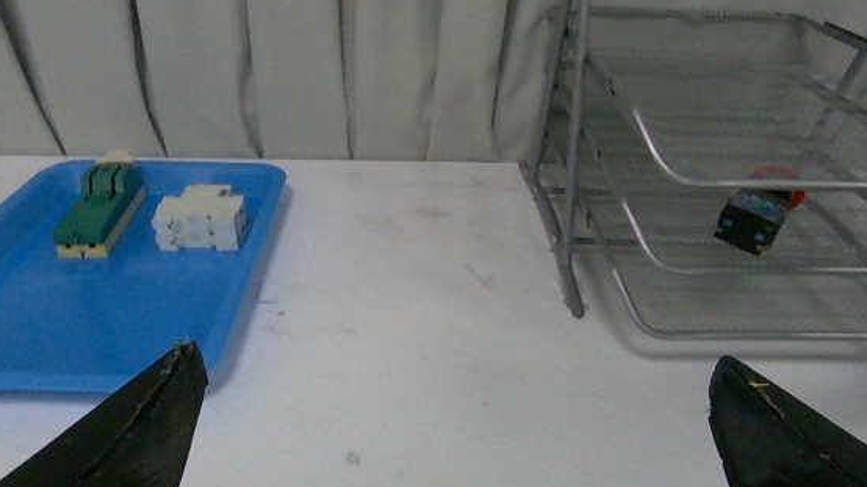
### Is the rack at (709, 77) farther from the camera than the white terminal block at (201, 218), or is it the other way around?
rack

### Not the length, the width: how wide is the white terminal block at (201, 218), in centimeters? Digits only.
8.4

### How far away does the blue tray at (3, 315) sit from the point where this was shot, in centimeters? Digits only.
51.0

